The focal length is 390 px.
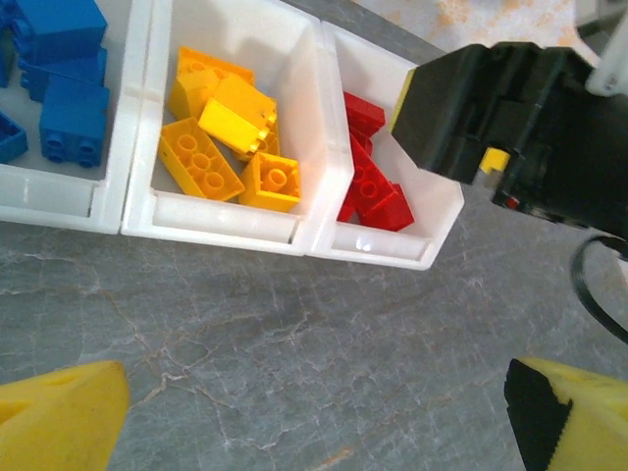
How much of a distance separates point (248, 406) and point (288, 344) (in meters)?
0.05

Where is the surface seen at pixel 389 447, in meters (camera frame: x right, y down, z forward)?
(0.058, 0.154, 0.280)

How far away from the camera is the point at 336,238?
27.8cm

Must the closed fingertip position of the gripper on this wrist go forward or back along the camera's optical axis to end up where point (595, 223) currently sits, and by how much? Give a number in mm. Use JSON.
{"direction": "forward", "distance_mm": 68}

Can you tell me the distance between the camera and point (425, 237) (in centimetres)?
32.1

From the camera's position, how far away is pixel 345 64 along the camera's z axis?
0.33 metres

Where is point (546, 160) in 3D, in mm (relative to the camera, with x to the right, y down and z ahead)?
(105, -34, 169)

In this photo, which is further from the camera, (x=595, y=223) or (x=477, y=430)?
(x=477, y=430)

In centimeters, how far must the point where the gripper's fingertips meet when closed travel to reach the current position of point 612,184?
14.1

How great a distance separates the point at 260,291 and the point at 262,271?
0.02 metres

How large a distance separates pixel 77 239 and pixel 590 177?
26.5cm

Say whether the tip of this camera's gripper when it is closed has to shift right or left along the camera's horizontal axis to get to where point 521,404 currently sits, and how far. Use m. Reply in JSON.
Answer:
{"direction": "right", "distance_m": 0.047}

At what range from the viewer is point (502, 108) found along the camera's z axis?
6.49 inches

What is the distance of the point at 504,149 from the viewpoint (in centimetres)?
16.5

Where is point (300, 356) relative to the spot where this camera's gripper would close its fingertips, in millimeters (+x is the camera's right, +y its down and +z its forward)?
(-7, 50, 179)

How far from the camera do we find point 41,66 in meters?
0.22

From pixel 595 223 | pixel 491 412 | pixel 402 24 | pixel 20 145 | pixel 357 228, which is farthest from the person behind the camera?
pixel 402 24

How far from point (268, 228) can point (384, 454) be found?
0.18 meters

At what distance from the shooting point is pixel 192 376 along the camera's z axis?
0.23 meters

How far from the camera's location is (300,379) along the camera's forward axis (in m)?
0.27

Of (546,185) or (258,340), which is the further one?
(258,340)

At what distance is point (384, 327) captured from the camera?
1.050ft

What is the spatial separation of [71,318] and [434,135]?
0.706ft

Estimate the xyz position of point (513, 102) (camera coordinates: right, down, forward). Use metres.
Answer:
(0.086, -0.056, 0.161)

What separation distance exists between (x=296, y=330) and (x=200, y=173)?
0.13 meters

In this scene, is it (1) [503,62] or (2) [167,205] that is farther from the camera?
(2) [167,205]

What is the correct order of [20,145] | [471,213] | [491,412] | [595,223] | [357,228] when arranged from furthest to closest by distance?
[471,213] > [491,412] > [357,228] > [20,145] > [595,223]
